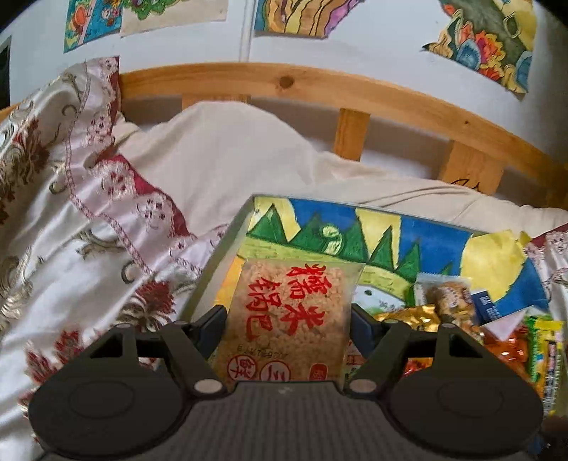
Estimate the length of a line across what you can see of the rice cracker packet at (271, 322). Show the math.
Physical size ≈ 6.7 cm
Edge pixels: (227, 315), (348, 335)
Apparent size = √((348 - 227)² + (335 - 315)²) = 123 px
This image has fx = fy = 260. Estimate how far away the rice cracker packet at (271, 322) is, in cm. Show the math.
Distance = focal length × physical size / apparent size = 260 × 6.7 / 123 = 14.2 cm
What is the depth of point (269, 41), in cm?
34.6
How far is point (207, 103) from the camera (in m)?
0.326
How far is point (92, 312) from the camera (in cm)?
17.8
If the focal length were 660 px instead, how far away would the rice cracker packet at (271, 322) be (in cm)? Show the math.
Distance = focal length × physical size / apparent size = 660 × 6.7 / 123 = 36.0 cm
